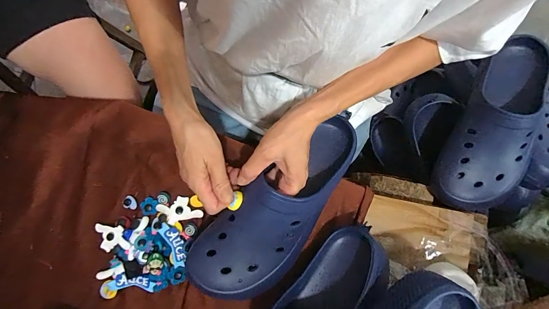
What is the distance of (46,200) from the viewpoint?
42.3cm

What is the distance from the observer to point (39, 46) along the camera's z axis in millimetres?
522

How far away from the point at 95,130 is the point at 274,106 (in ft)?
0.90

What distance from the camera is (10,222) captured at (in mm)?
422

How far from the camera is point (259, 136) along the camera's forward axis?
0.56 meters

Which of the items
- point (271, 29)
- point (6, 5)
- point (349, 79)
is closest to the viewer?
point (271, 29)

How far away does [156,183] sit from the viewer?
0.43 meters

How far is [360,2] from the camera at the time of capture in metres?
0.21

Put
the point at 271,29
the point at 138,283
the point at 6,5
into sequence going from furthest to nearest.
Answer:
the point at 6,5 > the point at 138,283 > the point at 271,29

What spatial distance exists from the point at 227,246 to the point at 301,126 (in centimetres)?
16.7

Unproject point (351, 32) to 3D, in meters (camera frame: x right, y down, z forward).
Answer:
(0.063, -0.101, 0.239)

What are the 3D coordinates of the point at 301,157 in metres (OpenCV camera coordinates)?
(0.031, 0.004, 0.328)

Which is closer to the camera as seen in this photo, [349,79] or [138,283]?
[349,79]

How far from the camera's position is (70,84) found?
54.5cm

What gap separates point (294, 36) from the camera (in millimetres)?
266

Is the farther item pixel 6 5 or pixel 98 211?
pixel 6 5

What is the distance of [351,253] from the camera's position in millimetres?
381

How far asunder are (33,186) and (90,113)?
5.12 inches

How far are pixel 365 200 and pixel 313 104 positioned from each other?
18.2 cm

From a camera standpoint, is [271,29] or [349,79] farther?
[349,79]

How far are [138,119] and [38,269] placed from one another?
25.4cm

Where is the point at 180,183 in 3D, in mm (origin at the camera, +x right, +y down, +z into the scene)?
(-137, 42, 424)

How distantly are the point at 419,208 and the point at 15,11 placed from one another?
74.3 cm
